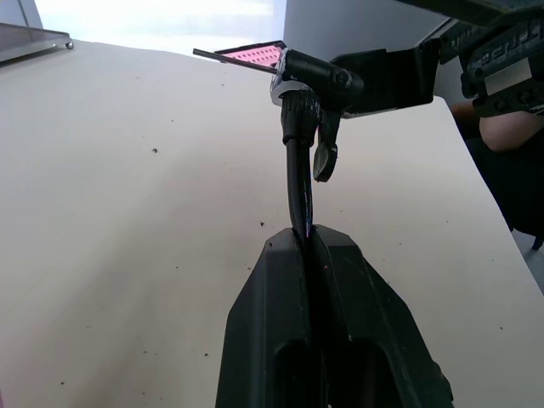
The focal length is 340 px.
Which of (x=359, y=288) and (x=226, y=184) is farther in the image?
(x=226, y=184)

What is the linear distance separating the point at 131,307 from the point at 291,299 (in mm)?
129

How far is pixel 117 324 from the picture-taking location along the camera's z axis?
0.514ft

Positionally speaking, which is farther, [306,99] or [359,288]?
[306,99]

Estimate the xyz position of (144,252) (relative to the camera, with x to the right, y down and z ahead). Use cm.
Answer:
(-7.4, 2.8, 19.5)

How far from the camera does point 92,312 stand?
0.160 m

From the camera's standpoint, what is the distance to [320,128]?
113 millimetres

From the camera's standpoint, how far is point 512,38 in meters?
0.116

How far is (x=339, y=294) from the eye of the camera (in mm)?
64

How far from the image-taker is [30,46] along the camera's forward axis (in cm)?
46.2

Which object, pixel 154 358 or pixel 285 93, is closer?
pixel 285 93

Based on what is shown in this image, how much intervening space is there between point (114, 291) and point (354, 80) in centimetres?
15.0

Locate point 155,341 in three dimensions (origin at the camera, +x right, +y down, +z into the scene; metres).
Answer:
(-0.052, 0.062, 0.151)

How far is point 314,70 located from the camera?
0.109 meters

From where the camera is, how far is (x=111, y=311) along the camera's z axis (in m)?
0.162

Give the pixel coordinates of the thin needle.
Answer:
[215, 56]

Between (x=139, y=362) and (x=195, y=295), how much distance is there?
0.041 meters

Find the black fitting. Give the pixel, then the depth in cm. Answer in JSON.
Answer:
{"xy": [308, 84], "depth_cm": 11.0}

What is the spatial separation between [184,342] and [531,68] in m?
0.174
